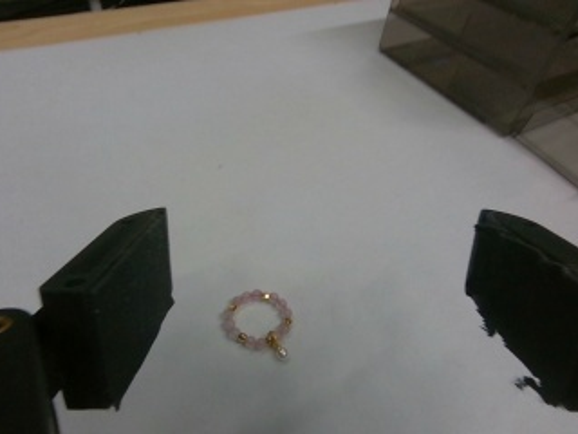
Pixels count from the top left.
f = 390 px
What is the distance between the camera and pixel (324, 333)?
Maybe 16.3 centimetres.
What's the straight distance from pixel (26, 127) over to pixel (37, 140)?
The distance is about 1.5 centimetres.
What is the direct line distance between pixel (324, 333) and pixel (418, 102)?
approx 20.2 centimetres
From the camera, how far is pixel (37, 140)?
It's about 22.2 centimetres away.
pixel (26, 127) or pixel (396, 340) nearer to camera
pixel (396, 340)
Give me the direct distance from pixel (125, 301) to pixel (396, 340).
About 12.4 centimetres, straight-line.
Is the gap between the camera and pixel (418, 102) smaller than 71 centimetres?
yep
